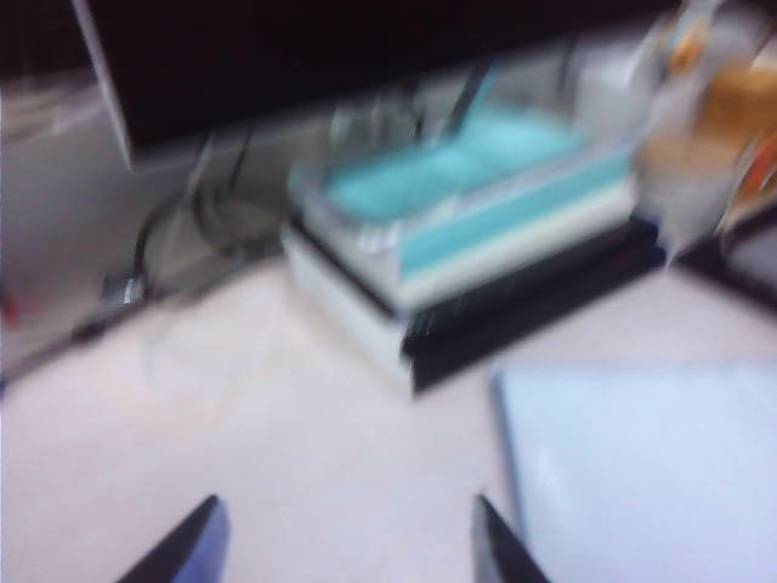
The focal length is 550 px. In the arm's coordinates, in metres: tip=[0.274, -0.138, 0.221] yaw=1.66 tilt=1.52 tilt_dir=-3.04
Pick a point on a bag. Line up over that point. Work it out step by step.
Bag: pixel (645, 475)
Where the gripper would land: below the image
Offset right in the image: about 0.134 m
Offset up in the image: about 0.167 m
Image right, in the arm's axes = (cos(yaw), sin(yaw)) = (cos(1.66), sin(1.66)) = (-0.089, 0.996)
Image up, in the arm's axes = (-sin(yaw), cos(yaw)) = (-0.996, -0.089)
Move = offset right * image right + offset up * image up = 0.134 * (-0.089, 0.996) + 0.167 * (-0.996, -0.089) = (-0.178, 0.119) m
New position = tip + move = (0.274, -0.138) + (-0.178, 0.119) = (0.096, -0.019) m
Distance to move = sqrt((-0.178)^2 + 0.119^2) = 0.214 m
Lined up before moving (within 0.02 m)? 0.214 >= 0.02, so no
